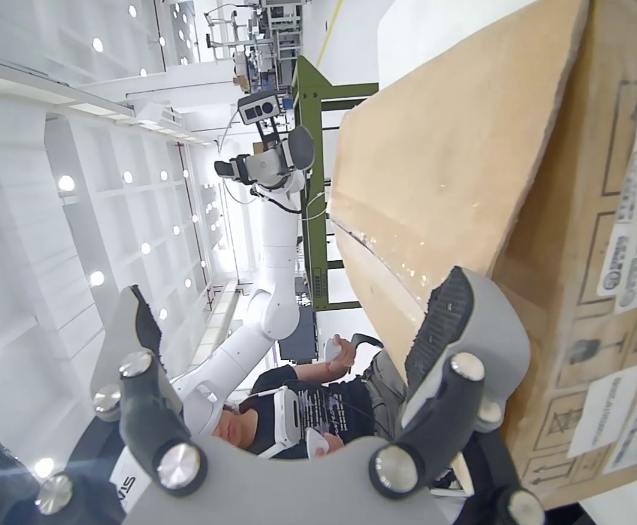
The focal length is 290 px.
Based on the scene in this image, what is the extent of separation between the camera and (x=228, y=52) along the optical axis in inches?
216.43

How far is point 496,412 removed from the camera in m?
0.075

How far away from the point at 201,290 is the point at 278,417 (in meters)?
7.268

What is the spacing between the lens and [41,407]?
3.492 metres

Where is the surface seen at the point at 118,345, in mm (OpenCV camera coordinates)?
(-64, 26, 83)

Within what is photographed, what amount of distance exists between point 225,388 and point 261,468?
0.586 m

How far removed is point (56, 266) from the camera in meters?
3.905

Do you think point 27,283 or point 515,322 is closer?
point 515,322

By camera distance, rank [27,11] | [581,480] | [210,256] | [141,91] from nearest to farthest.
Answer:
[581,480], [27,11], [141,91], [210,256]

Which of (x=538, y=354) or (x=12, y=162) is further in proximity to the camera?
(x=12, y=162)

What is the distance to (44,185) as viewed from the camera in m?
3.830

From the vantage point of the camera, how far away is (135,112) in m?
4.968

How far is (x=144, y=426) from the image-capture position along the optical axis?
0.194 feet

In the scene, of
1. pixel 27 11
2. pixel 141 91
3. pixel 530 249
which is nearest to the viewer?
pixel 530 249

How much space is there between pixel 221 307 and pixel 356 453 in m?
7.524

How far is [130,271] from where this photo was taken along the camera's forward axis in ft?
17.000

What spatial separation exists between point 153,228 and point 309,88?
6415mm

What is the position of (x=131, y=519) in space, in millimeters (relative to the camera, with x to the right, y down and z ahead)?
(-32, 45, 43)

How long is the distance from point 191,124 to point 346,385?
749.3cm

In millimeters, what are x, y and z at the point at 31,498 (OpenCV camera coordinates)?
(-413, 341, 326)

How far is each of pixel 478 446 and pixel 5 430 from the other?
5.456 meters

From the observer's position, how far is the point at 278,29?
4.557 m

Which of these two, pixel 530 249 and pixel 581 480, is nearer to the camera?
pixel 530 249
